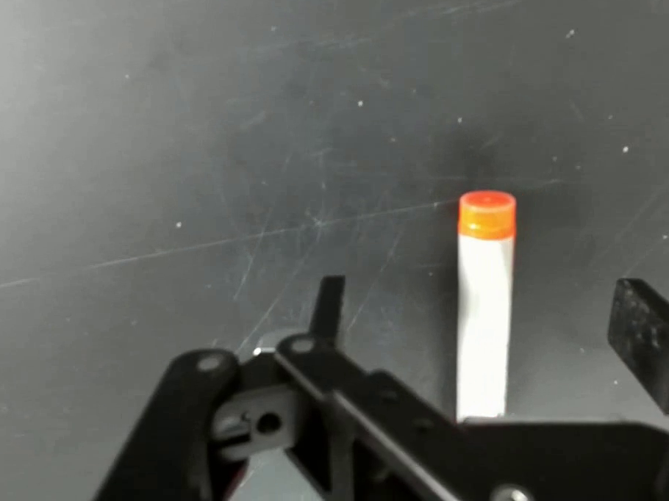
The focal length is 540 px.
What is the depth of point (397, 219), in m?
0.168
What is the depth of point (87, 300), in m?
0.170
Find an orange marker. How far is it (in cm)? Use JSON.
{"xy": [486, 303], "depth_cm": 16.3}
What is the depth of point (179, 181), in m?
0.157
